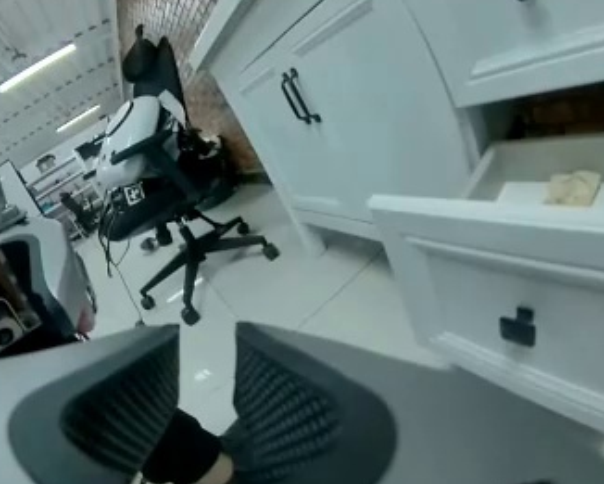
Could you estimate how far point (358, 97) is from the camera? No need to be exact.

17 inches

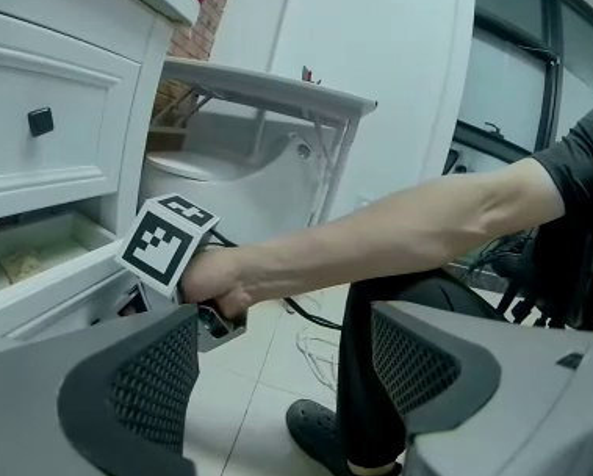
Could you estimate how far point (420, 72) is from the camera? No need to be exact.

35 inches

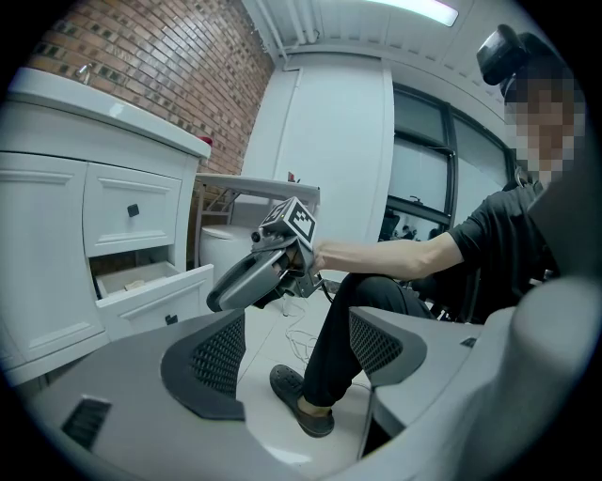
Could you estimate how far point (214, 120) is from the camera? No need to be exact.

29 inches

